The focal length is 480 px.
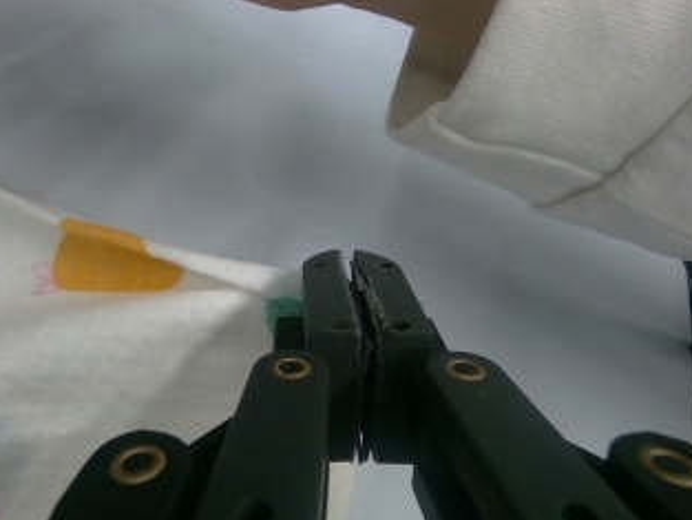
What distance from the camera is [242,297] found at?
0.119m

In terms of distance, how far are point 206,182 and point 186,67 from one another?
54 millimetres

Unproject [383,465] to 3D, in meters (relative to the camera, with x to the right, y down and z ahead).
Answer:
(0.009, 0.050, 0.118)

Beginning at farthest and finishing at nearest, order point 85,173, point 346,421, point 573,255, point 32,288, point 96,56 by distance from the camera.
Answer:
point 573,255 > point 96,56 > point 85,173 > point 32,288 > point 346,421

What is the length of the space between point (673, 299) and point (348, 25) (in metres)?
0.192

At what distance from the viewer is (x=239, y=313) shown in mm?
116

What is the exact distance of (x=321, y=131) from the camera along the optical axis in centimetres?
18.5

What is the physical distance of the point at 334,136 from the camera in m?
0.187

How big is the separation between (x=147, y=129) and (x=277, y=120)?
0.048m

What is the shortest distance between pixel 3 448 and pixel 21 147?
8.4 cm

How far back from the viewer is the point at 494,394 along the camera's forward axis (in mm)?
68

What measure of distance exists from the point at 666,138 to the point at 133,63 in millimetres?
161

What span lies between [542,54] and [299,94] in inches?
4.35

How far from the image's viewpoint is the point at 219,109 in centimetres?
16.9

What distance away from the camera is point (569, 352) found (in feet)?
0.586

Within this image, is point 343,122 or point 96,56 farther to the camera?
point 343,122

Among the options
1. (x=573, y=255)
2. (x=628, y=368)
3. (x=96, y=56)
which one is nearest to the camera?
(x=96, y=56)

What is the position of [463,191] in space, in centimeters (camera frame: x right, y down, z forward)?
(4.7, -2.8, 20.1)

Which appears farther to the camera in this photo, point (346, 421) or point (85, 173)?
point (85, 173)

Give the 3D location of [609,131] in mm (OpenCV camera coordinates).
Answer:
(57, -28, 110)

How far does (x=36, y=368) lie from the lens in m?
0.103

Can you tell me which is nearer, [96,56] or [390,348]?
[390,348]

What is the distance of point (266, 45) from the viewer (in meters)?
0.198
